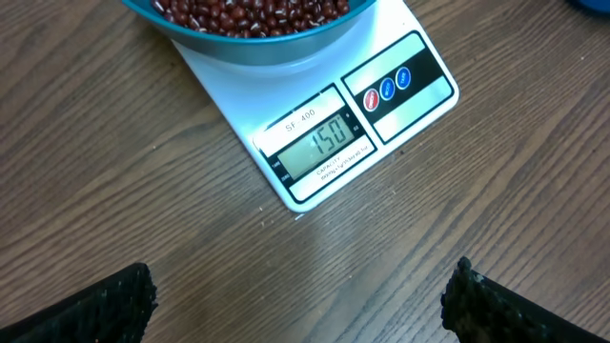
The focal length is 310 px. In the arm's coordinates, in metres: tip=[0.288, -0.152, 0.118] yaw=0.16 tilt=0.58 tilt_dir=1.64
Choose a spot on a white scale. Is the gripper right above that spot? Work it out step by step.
White scale: pixel (322, 110)
Going straight down, the gripper lands at: (293, 241)
Offset right in the picture ≈ 0.017 m
Offset up in the picture ≈ 0.089 m
Picture right, in the arm's axes = (cos(yaw), sin(yaw)) = (cos(0.16), sin(0.16)) = (0.987, 0.159)
Picture up, in the arm's axes = (-sin(yaw), cos(yaw)) = (-0.159, 0.987)
Move = offset right · picture right + offset up · picture up = 0.017 · (0.987, 0.159) + 0.089 · (-0.159, 0.987) = (0.003, 0.091) m
Target = tip + move = (0.288, -0.152) + (0.003, 0.091) = (0.291, -0.061) m
Length of the move = √(0.003² + 0.091²) = 0.091 m
Lined up (within 0.02 m)? 0.091 ≥ 0.02, so no
